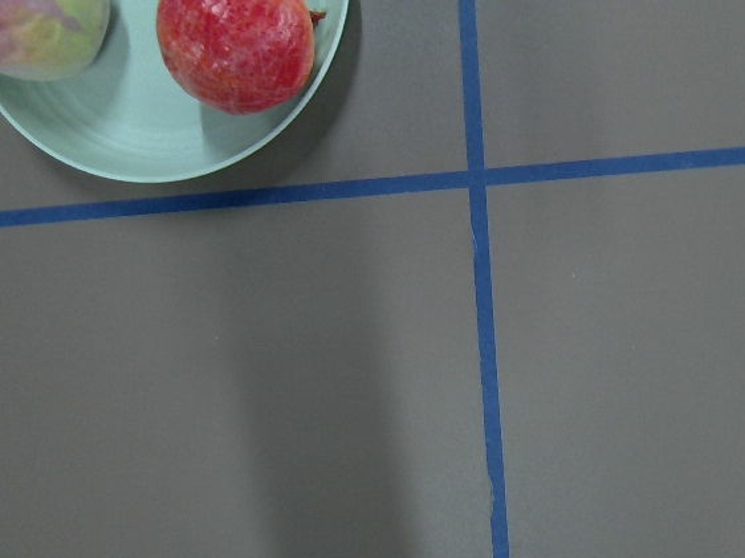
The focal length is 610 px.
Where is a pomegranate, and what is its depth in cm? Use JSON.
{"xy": [236, 53], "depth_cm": 29.8}
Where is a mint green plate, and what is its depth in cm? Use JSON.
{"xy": [119, 122], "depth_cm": 36.8}
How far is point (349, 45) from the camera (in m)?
0.365
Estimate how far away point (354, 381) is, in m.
0.380
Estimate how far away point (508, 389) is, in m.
0.375
